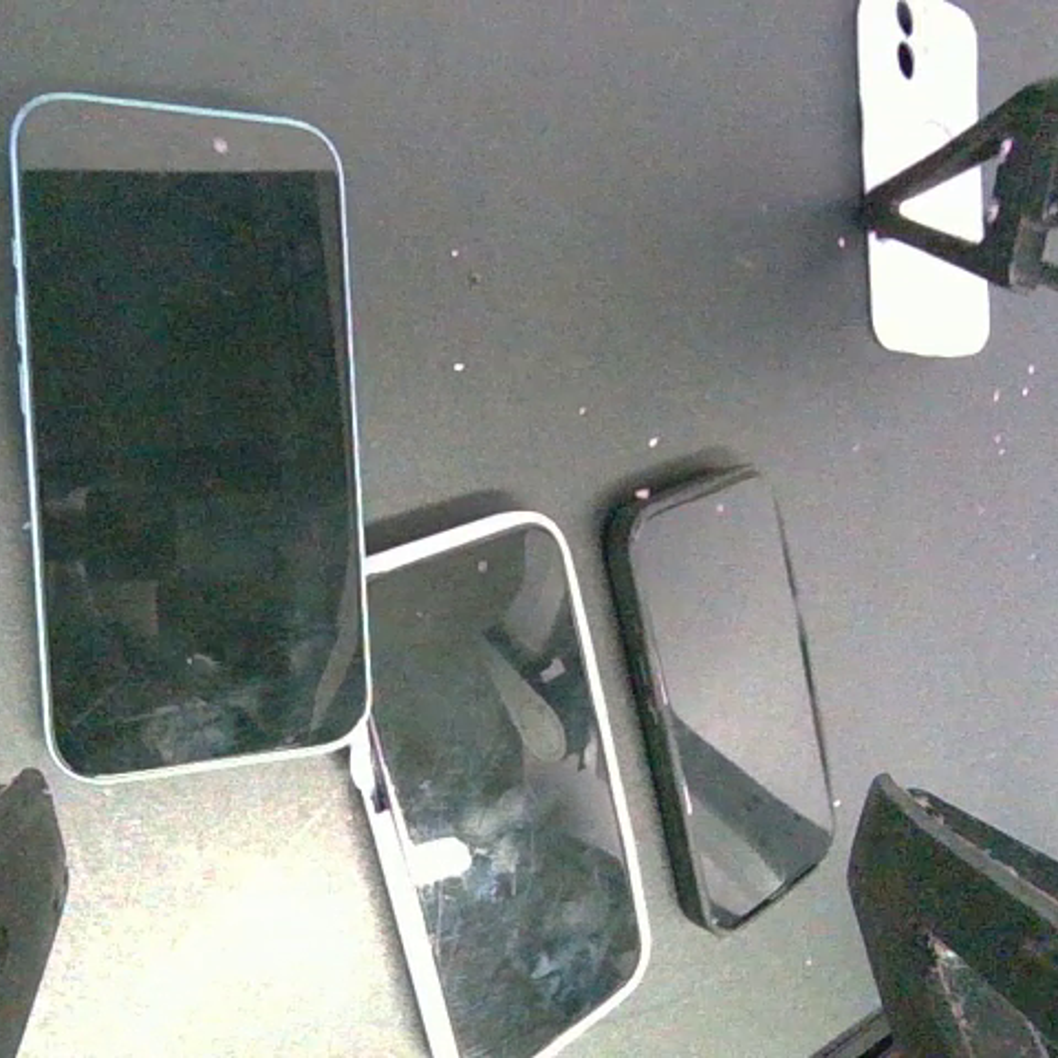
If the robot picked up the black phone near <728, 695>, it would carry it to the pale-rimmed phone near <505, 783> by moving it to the left in the frame.
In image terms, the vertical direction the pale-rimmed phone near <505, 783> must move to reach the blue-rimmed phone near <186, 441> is up.
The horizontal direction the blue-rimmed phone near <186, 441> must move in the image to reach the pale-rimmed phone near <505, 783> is right.
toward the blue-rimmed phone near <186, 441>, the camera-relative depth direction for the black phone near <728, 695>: closer
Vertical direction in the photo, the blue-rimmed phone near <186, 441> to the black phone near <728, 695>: down.
